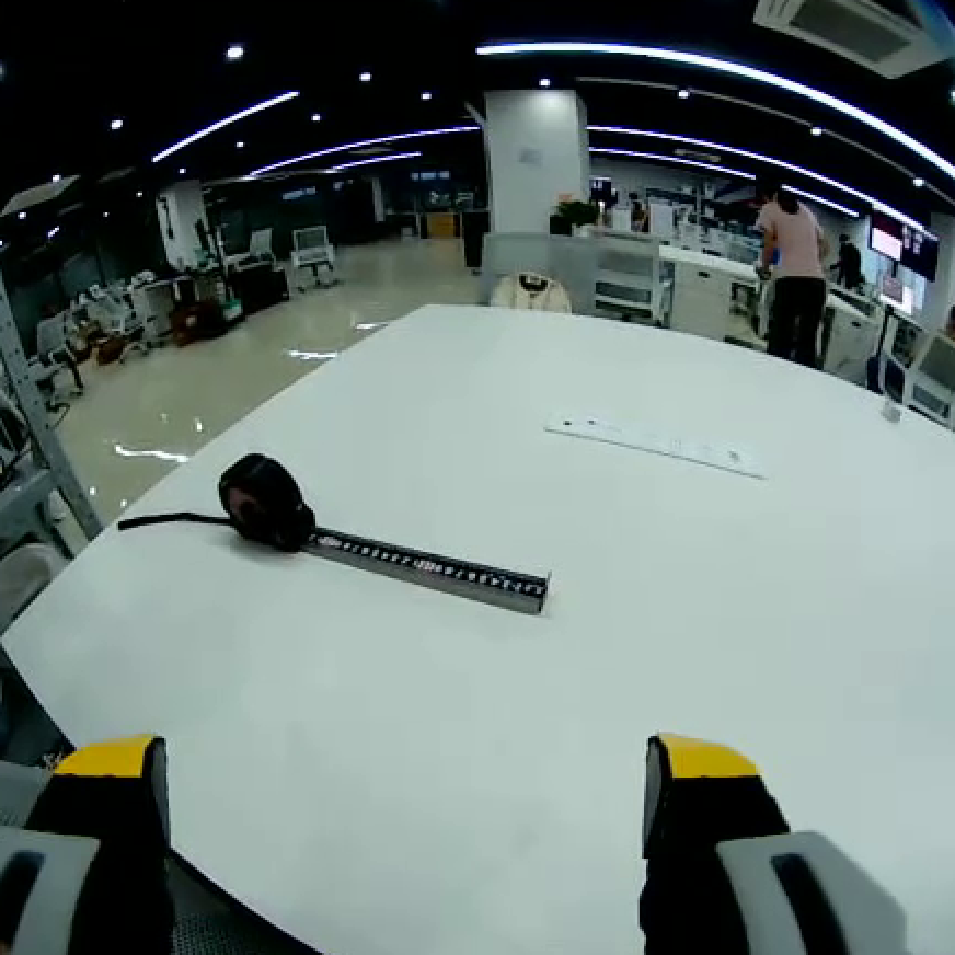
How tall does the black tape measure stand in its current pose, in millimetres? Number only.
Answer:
81
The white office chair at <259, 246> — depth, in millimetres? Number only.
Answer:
4827
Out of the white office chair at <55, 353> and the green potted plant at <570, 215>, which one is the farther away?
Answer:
white office chair
